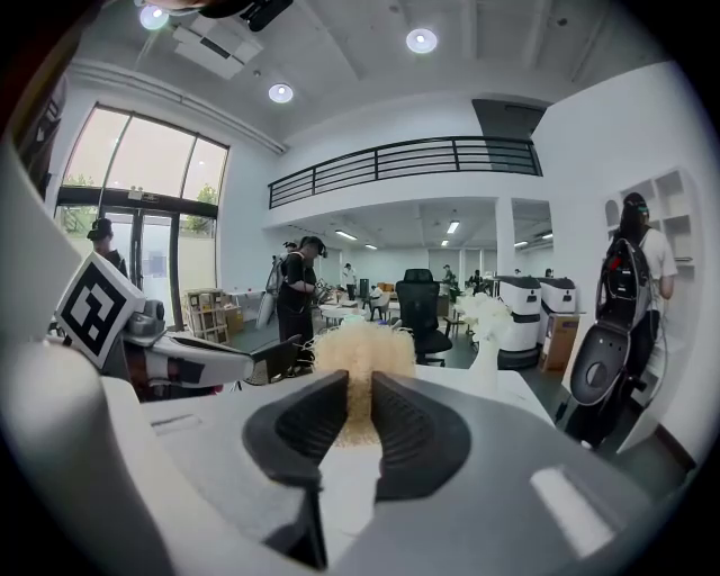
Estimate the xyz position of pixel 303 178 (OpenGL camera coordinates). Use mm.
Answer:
(-1348, 2502, -3412)

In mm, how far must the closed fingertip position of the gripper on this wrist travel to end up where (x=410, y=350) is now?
48

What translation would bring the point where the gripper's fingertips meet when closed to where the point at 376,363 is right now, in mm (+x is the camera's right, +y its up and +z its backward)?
(17, -2, -6)

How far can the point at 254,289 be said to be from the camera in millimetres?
3582

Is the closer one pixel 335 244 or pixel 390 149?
pixel 390 149

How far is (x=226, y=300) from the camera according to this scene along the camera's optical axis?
2888 millimetres

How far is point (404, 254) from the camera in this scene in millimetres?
5408

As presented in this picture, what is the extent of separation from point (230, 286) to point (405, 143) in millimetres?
4611

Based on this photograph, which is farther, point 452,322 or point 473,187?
point 473,187

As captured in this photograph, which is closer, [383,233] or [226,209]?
[226,209]

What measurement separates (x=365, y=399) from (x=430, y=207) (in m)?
3.883

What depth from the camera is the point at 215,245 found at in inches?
116.53

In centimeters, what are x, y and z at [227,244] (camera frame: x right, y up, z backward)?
(-286.1, 89.2, -301.6)

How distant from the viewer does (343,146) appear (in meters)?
3.042

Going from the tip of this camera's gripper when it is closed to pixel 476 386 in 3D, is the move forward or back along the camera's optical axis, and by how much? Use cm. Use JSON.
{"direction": "forward", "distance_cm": 24.0}

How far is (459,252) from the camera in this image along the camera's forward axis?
506.3 cm

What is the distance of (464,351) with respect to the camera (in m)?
2.074

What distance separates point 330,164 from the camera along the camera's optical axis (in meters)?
3.184

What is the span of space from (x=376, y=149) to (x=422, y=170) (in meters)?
1.034

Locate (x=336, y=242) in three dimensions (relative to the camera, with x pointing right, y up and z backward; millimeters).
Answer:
(-819, 1467, -5509)

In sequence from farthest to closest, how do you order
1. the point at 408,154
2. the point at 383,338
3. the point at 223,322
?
the point at 408,154 > the point at 223,322 > the point at 383,338

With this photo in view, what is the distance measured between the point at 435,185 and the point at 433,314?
86.67 inches

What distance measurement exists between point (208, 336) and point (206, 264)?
178.3cm

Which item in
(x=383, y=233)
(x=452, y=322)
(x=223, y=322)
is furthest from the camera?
(x=383, y=233)

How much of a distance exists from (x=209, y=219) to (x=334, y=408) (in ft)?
14.920

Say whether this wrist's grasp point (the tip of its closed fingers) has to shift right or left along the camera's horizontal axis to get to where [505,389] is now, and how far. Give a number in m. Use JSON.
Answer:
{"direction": "right", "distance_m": 0.462}

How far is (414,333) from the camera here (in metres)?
1.810
